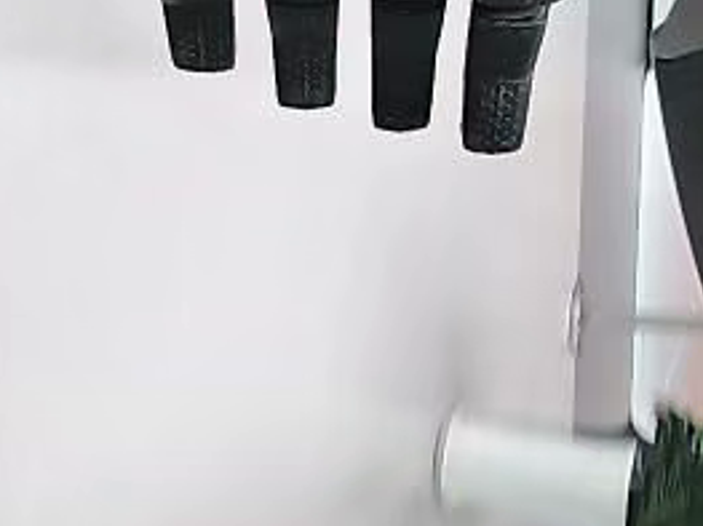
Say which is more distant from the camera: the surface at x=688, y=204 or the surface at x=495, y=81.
The surface at x=495, y=81 is further.
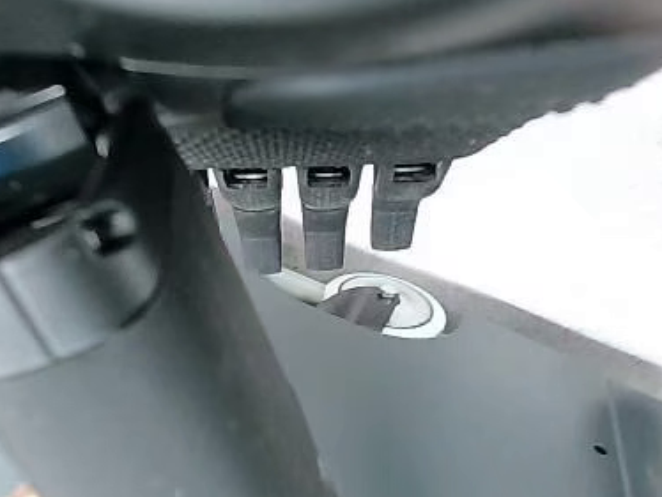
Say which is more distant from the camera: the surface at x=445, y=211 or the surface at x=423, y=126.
The surface at x=445, y=211 is further.
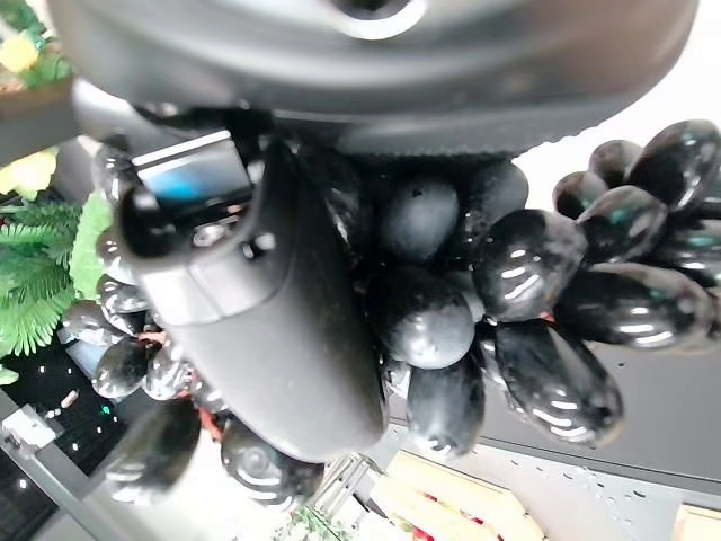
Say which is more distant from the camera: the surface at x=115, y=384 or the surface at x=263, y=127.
The surface at x=115, y=384 is further.
